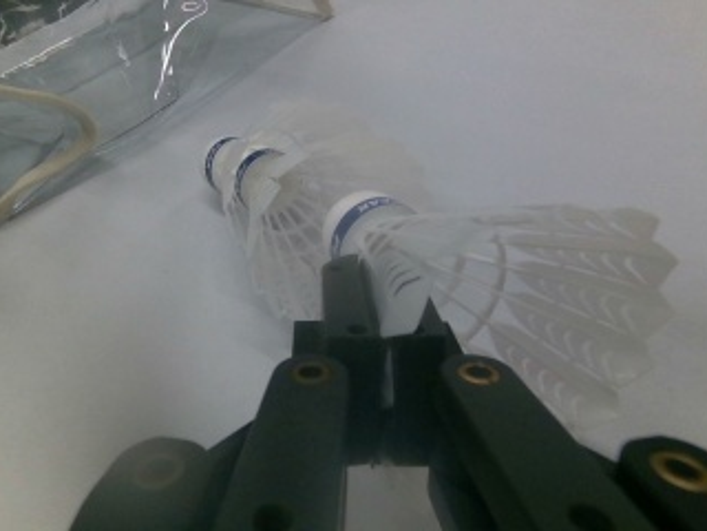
Question: What's farther from the viewpoint: point <272, 38> or point <40, 284>?
Answer: Point <272, 38> is further.

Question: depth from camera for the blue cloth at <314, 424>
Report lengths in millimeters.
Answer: No blue cloth in view, so I can't say.

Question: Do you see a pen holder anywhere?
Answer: nope

Question: Give me the depth of the bag at <107, 76>. Report lengths in millimeters.
Answer: The camera is 325 mm from the bag at <107, 76>.

